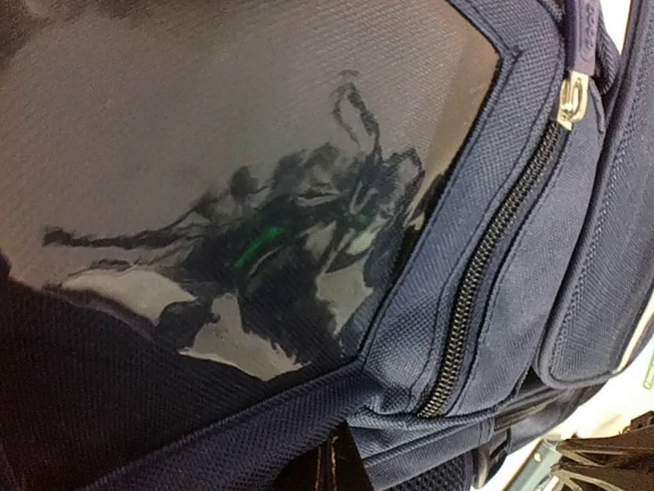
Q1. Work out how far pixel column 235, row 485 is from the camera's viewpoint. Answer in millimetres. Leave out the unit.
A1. 66

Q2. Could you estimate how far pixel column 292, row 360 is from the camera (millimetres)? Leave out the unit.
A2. 82

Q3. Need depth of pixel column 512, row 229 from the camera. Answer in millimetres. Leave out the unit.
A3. 85

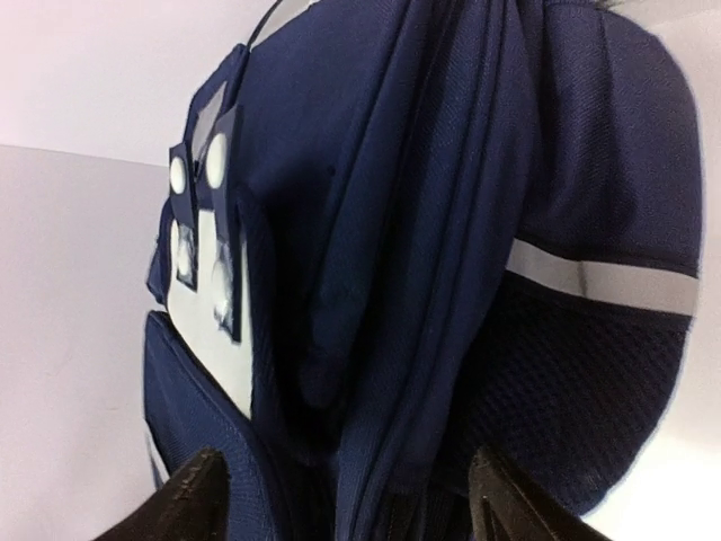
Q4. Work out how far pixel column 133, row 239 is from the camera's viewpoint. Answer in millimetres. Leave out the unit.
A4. 656

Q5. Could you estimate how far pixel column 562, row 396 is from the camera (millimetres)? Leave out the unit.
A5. 99

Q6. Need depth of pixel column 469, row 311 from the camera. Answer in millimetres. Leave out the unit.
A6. 97

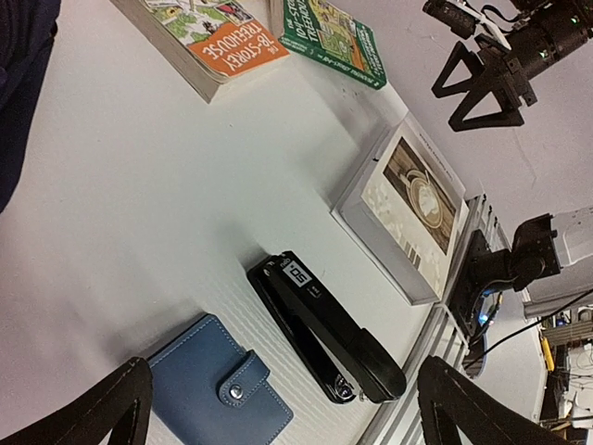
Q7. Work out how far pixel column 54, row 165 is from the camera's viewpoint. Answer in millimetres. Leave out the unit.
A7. 184

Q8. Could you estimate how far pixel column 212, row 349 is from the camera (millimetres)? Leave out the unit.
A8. 199

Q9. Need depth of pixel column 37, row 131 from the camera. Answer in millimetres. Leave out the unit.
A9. 181

